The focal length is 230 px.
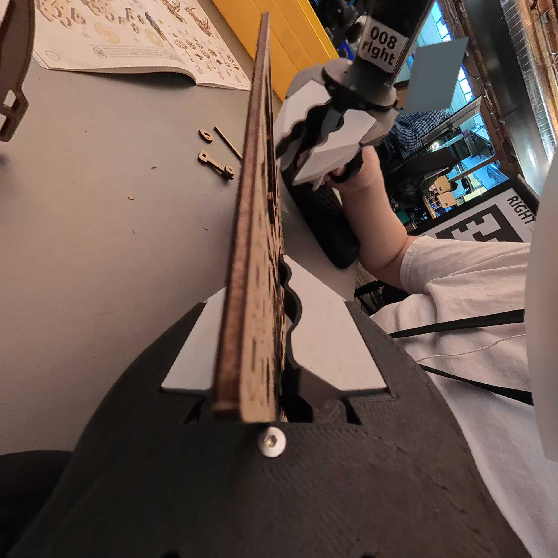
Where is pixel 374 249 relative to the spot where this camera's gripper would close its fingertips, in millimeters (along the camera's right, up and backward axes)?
(173, 39, -269)

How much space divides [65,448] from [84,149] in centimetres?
15.8

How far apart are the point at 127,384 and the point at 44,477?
0.170 ft

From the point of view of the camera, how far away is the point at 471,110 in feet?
4.44

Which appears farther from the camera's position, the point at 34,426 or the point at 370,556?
the point at 34,426

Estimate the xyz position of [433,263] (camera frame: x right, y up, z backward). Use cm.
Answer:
(25.2, 2.5, -38.1)

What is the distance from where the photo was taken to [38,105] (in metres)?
0.13

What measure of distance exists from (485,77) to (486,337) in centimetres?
668.9

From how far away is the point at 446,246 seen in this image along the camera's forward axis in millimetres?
386

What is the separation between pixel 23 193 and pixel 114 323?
0.07 metres

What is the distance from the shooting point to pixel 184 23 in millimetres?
283

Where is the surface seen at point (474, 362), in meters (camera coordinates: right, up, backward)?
(0.201, -0.086, -0.242)

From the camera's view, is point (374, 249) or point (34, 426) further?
point (374, 249)

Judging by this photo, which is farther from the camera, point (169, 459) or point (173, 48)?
point (173, 48)

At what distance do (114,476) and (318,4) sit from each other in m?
1.30

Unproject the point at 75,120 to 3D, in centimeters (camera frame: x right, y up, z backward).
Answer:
(-12.6, 9.8, -14.5)

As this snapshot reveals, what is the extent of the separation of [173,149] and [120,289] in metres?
0.13

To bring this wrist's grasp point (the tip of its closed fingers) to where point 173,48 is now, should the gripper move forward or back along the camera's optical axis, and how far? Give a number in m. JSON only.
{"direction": "forward", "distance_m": 0.078}

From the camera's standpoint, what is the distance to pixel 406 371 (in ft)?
0.23

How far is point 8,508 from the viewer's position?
7.0cm

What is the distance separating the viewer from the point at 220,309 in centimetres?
9.2

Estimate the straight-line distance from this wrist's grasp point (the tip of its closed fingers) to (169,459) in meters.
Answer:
0.12

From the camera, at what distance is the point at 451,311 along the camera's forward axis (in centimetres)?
29.2

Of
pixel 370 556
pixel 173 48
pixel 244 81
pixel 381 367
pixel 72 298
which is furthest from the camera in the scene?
pixel 244 81

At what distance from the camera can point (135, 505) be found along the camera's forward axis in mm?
42

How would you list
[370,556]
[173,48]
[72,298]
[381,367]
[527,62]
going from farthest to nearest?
[527,62] > [173,48] > [72,298] > [381,367] > [370,556]

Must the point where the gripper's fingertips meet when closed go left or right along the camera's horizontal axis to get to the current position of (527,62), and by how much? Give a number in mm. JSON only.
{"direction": "right", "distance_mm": 3949}
